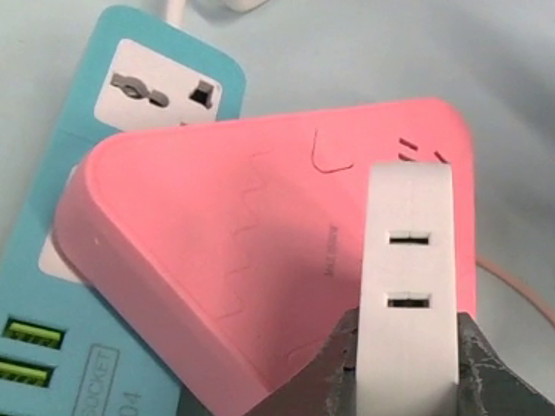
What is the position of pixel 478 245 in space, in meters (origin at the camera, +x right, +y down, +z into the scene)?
(0.076, 0.014, 0.236)

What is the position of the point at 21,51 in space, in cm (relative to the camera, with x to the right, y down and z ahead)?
(-9.5, -5.9, 27.6)

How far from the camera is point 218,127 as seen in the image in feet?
0.576

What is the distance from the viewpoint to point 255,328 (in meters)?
0.155

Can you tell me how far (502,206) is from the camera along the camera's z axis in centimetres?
24.7

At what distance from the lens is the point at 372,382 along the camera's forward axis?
0.099 m

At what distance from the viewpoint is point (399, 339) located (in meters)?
0.101

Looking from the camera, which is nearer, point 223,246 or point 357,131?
point 223,246

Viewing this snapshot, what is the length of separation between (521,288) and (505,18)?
0.154 metres

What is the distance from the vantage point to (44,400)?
0.520 feet

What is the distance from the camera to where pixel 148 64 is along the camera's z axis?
0.215m

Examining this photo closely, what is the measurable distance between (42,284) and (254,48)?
0.152 meters

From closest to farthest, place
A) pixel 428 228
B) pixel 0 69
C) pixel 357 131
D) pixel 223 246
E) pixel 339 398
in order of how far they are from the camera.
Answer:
1. pixel 339 398
2. pixel 428 228
3. pixel 223 246
4. pixel 357 131
5. pixel 0 69

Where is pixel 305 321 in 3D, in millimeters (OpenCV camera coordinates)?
(7, 28, 162)

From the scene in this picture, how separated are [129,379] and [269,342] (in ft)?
0.122

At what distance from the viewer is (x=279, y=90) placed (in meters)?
0.273

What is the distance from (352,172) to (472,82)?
0.407 feet

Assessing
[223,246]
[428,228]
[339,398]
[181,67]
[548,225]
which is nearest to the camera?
[339,398]

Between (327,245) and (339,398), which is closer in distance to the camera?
(339,398)

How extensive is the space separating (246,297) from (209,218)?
2.1 cm

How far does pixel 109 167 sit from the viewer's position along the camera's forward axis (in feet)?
0.517

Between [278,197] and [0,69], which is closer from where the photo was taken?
[278,197]

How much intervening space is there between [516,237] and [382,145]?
0.078 m
